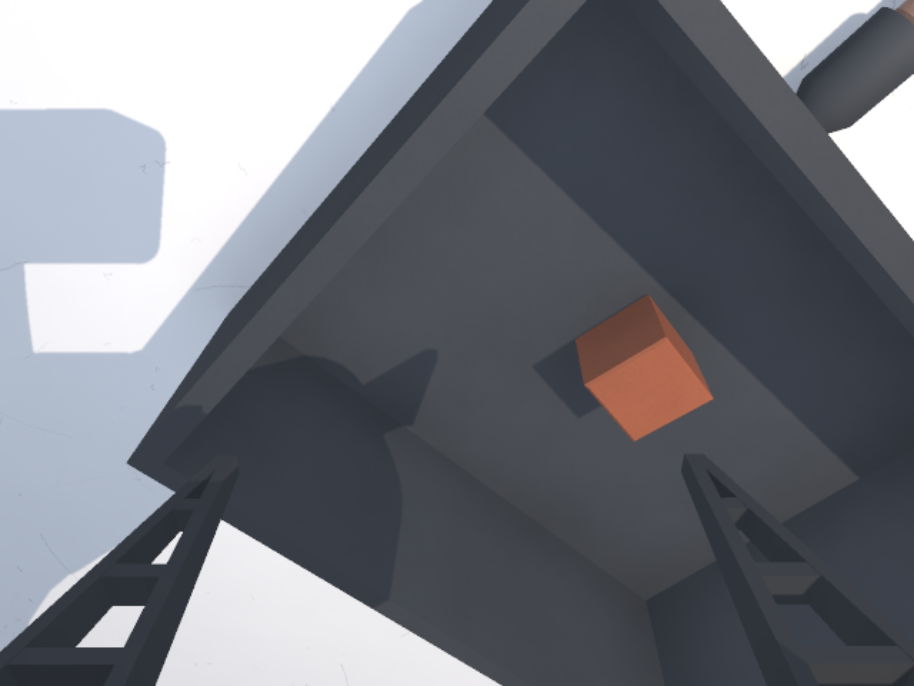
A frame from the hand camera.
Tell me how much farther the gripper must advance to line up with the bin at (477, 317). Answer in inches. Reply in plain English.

The approach-axis offset between the TCP and the bin at (477, 317) is 4.8 in.

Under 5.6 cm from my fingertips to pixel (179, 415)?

No

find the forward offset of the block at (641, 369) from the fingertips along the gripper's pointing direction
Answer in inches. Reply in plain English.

Along where the gripper points, the separation between its tips and the block at (641, 369) is 3.4 in.

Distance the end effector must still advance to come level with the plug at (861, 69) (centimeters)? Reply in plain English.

The axial distance from the jaws to the plug at (861, 69) is 9.7 cm.

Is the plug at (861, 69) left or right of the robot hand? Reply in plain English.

From the hand's current position, the plug at (861, 69) is to the right.

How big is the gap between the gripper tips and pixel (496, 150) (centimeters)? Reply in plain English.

Distance from the claw tips to pixel (496, 150) is estimated at 12.6 cm.

